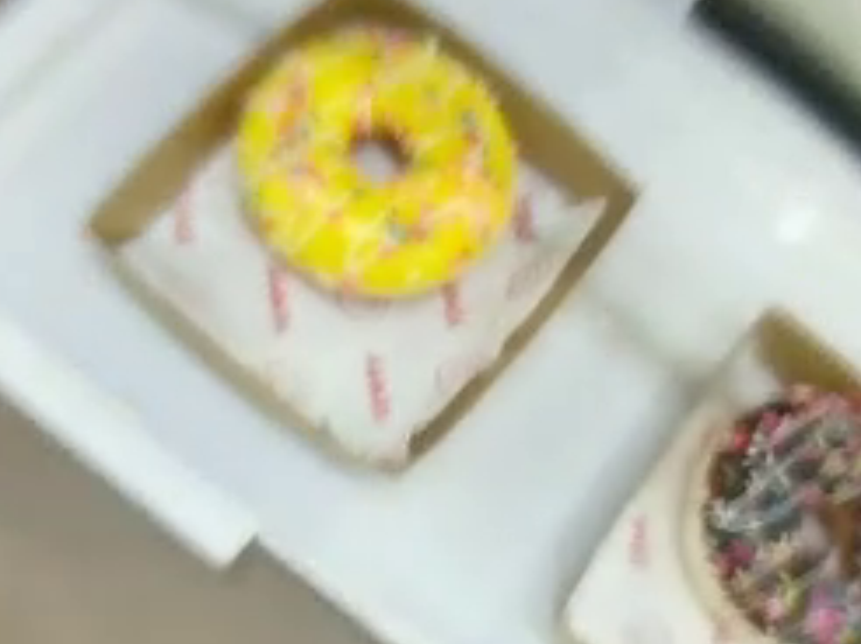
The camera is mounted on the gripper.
Comparing the yellow donut with the box at (x=586, y=180), which is smaller in real life?

yellow donut

Direction check: does moving the yellow donut to the box at (x=586, y=180) mean going left or right in the image?

right

